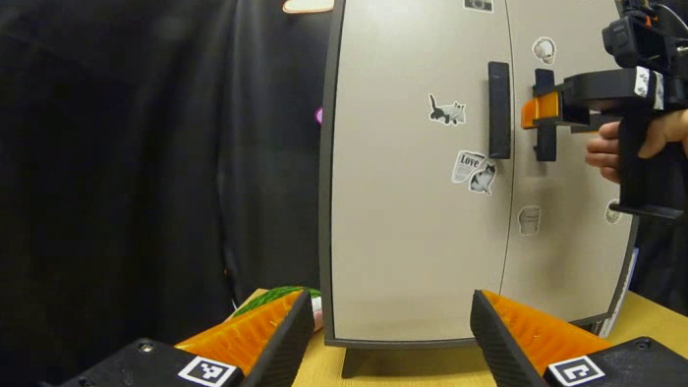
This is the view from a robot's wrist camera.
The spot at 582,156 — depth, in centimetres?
36.2 cm.
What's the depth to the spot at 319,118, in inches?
Estimated at 32.9 in.
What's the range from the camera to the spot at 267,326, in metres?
It's roughly 0.121 m from the lens.
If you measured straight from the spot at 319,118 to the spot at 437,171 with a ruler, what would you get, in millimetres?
I get 520 mm.
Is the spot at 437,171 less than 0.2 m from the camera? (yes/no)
no
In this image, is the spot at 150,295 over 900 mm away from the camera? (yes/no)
no
